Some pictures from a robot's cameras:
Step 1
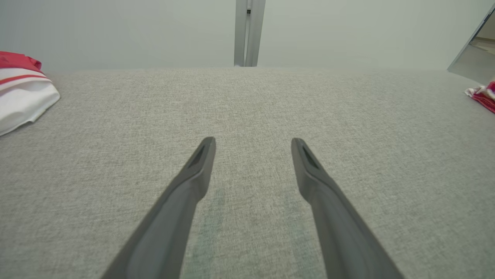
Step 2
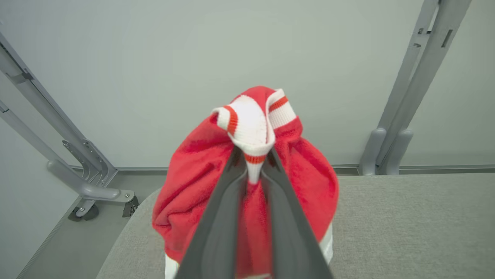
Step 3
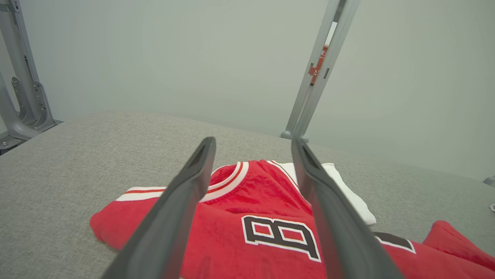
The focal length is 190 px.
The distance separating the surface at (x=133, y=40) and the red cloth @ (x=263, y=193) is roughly sixty-six centimetres.
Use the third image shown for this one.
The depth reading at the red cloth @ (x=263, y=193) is twenty-four centimetres.
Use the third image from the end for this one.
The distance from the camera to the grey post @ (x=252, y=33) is fifty-six centimetres.
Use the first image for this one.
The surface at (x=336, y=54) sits sixty-six centimetres from the camera.
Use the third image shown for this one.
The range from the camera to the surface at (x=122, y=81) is sixty-eight centimetres.
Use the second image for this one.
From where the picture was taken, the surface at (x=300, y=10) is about thirty-seven centimetres away.
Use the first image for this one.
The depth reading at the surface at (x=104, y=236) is ten centimetres.
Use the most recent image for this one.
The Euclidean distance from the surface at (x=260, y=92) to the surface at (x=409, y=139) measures sixty-one centimetres.
